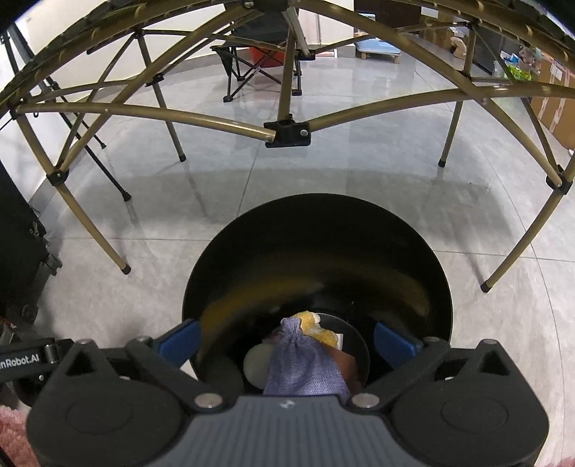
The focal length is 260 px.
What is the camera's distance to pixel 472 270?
49.4cm

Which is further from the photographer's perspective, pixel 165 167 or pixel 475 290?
pixel 165 167

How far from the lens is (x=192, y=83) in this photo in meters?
1.272

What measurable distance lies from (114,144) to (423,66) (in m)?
1.968

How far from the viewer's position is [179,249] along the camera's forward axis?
58.3 centimetres

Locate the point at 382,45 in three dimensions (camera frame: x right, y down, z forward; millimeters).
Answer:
(632, -1439, 1276)

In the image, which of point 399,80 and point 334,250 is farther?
point 399,80

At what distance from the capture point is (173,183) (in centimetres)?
72.3

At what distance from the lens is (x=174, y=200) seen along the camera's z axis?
67.9 centimetres

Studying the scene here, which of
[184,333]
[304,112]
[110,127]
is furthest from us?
[110,127]

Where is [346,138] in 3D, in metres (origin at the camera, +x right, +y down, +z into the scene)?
(0.187, -0.388, 0.780)

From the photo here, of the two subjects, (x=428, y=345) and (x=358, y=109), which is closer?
(x=428, y=345)

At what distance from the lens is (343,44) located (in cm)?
44.7

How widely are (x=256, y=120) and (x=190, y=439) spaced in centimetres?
101.1

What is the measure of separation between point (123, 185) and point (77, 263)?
12.21 inches

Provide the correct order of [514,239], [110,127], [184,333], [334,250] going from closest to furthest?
[184,333] < [334,250] < [514,239] < [110,127]

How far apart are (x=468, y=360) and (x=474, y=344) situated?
475mm

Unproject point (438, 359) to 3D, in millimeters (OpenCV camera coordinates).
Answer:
(48, 32, 71)

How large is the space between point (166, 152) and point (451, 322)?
0.964m

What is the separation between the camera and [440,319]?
7.56 inches

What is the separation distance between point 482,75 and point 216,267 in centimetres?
276.7

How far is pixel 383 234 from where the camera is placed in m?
0.252

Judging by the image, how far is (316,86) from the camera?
1069 mm
